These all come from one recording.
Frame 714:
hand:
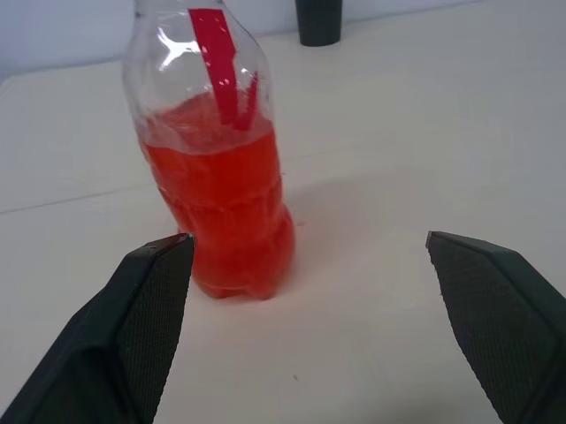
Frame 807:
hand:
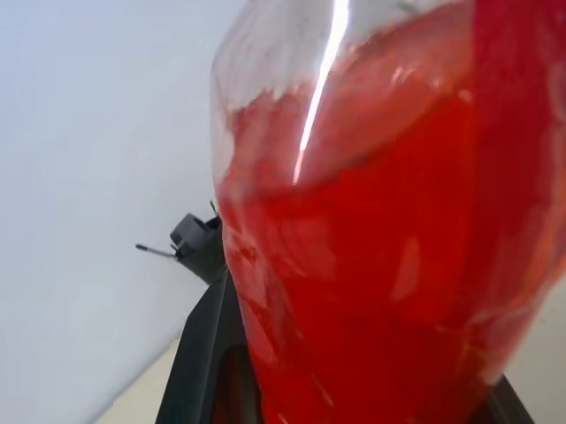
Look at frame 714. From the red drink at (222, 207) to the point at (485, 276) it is 10.4 centimeters.
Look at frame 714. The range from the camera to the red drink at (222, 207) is 15.0 centimeters.
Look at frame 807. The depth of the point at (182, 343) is 6.7 centimeters.
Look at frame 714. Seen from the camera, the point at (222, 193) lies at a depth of 14.5 centimeters.
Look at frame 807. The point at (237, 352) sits 6.6 centimeters from the camera.
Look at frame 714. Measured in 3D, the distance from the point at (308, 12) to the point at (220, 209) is 43.3 centimeters.
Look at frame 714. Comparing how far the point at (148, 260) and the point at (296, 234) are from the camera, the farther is the point at (296, 234).
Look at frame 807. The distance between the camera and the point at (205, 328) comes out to 6.6 centimeters.
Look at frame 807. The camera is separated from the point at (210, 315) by 6.7 centimeters.
